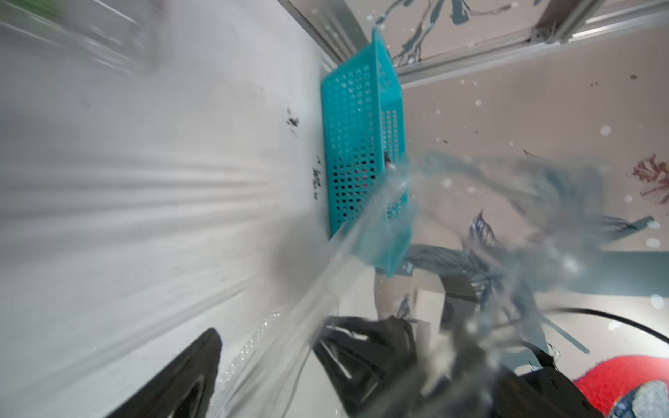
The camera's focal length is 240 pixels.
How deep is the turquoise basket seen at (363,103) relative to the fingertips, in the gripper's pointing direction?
approximately 0.308 m
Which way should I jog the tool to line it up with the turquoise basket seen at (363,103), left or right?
right
